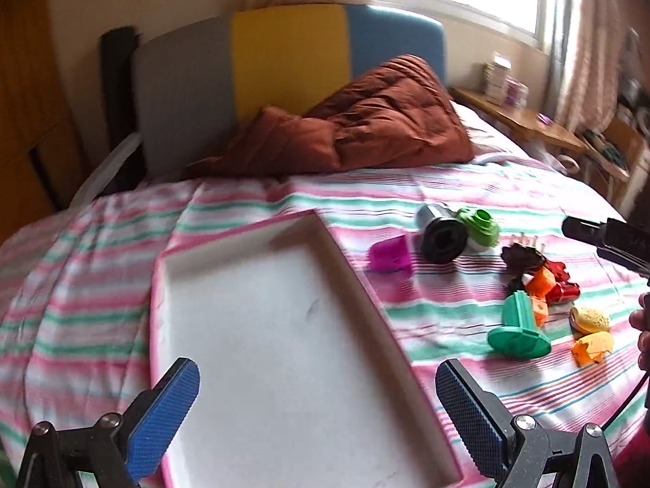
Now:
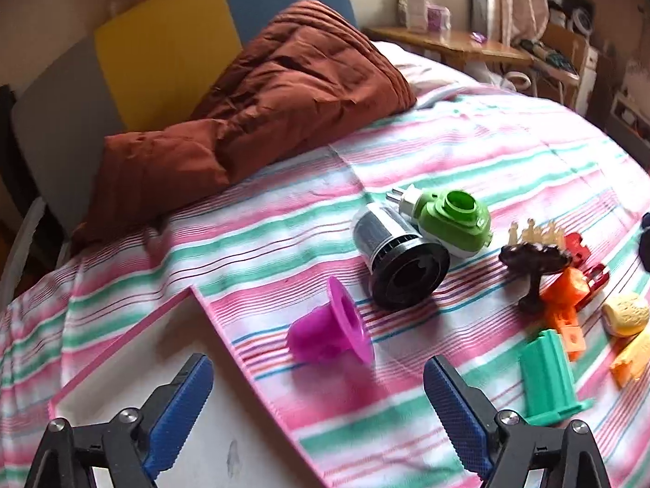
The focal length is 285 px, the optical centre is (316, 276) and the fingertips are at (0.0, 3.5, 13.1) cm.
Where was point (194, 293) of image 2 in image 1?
[318, 212]
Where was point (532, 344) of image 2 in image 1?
[510, 297]
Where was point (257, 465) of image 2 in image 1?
[329, 318]
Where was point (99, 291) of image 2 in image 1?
[219, 204]
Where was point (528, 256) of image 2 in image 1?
[516, 252]
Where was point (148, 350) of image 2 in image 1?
[265, 240]
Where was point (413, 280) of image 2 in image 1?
[445, 247]
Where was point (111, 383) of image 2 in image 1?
[221, 256]
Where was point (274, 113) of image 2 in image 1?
[379, 135]
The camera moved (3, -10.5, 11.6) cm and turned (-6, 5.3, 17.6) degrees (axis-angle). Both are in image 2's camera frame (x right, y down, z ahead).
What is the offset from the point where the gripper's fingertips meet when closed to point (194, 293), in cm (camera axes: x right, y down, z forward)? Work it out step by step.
In image 1: (318, 212)
Lens distortion: small
Without the rotation = (318, 212) rotated by (6, -5.3, -17.6) degrees = (267, 186)
Parallax in y = 186 - 293 = -107 px
Pixels from centre = 186 - 276 = -90 px
Depth = (focal length * move down - pixels from centre * move ahead) / parallax = (285 * (-10.5) - (-90) * 11.6) / (-107) = (-2992.5 - (-1044)) / (-107) = -1948.5 / (-107) = 18.2 cm
Right of the camera: about -8.4 cm
Down from the camera: about 1.2 cm
Offset = (right, down, depth) - fingertips = (-8.4, 1.2, 18.2) - (0.0, 3.5, 13.1) = (-8.4, -2.3, 5.1) cm
Is that point where the fingertips would close? no
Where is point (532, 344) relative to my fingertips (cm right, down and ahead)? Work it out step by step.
In image 1: (510, 297)
Lens distortion: too large to triangulate
Depth: about 14.0 cm
Right of the camera: about 13.8 cm
Down from the camera: about 4.4 cm
Offset = (right, down, depth) - fingertips = (13.8, 4.4, 14.0) - (0.0, 3.5, 13.1) = (13.8, 0.9, 0.9) cm
Is that point where the fingertips would close? no
